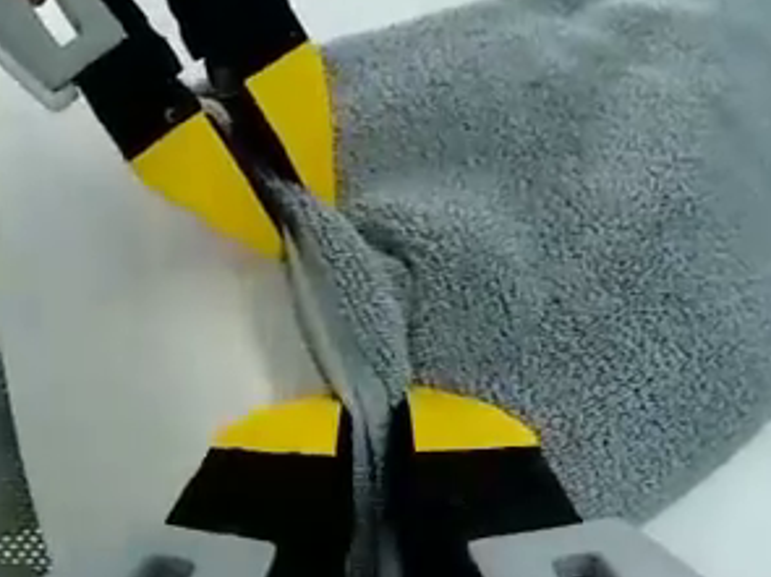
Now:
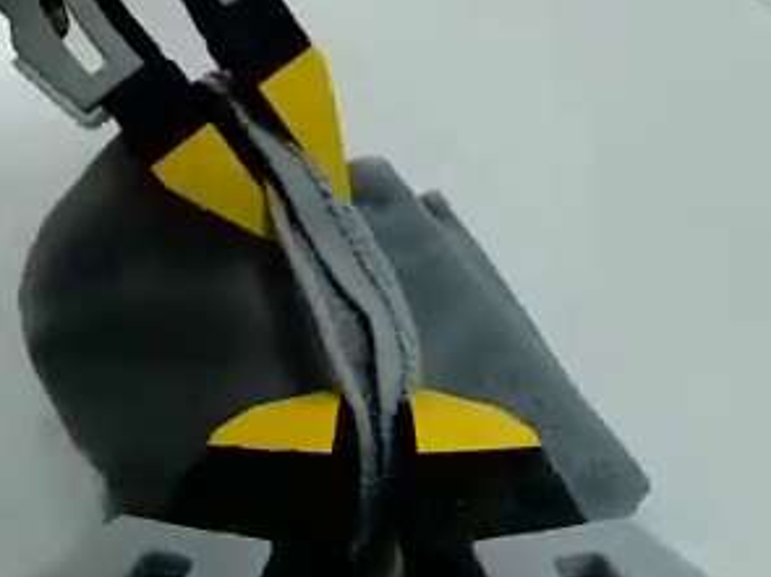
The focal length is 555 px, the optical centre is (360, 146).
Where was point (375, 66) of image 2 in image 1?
out of view
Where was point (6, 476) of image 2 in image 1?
[138, 353]
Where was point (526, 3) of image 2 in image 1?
out of view
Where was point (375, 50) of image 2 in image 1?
out of view
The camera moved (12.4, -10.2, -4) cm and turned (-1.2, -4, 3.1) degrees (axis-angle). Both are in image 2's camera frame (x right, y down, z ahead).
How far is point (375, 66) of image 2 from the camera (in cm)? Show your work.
In image 1: out of view, so can't triangulate
Estimated depth ≈ 30.6 cm
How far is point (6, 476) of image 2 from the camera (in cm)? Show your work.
In image 1: (138, 353)
Lens distortion: too large to triangulate
Estimated depth ≈ 19.8 cm
